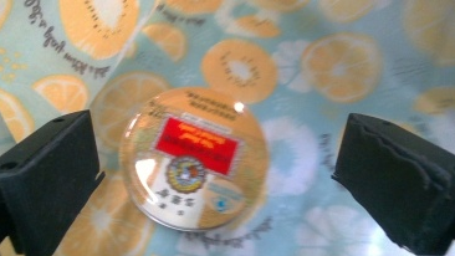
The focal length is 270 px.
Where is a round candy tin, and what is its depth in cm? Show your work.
Location: (194, 154)
Endpoints: (121, 158), (267, 158)
Size in the image = 267 − 121 = 146 px
Real size ≈ 6.9 cm
Distance from the camera = focal length × real size ÷ size in the image = 270 × 6.9 ÷ 146 = 12.8 cm
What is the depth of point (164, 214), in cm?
11.7
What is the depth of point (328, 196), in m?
0.148
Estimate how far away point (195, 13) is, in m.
0.183
